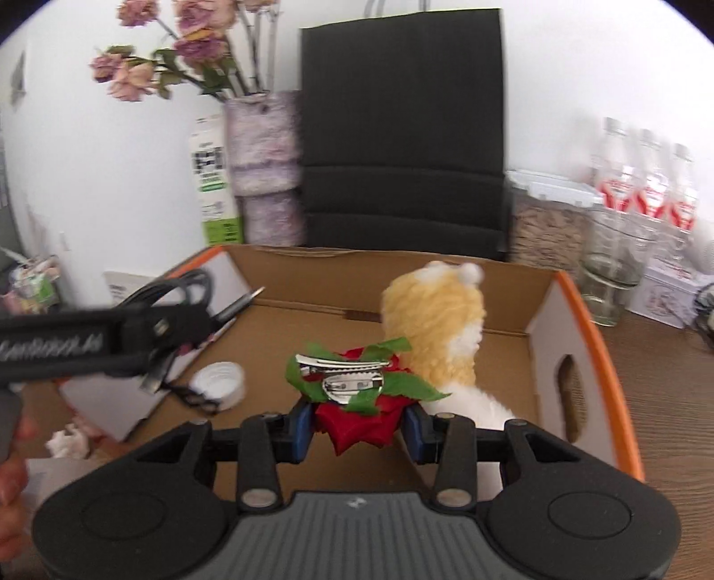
Range to the point at (633, 415)?
A) 0.189 m B) 0.337 m C) 0.601 m D) 1.071 m
A)
Range to the point at (333, 156)?
A) 0.668 m B) 0.376 m
B)
Range to the point at (520, 111)?
A) 0.346 m B) 2.108 m C) 0.631 m D) 1.153 m
A)
Range to the point at (118, 167)?
A) 0.666 m B) 0.351 m
A)
Range to the point at (205, 324)?
A) 0.096 m B) 0.211 m C) 0.143 m
C)
Range to the point at (328, 83)?
A) 0.326 m B) 0.174 m C) 0.611 m
A)
Find the depth of the point at (162, 239).
A) 3.464 m B) 1.601 m C) 0.740 m
C)
Measure how far the point at (633, 415) and the point at (328, 83) are from each other.
A) 0.465 m B) 0.235 m
A)
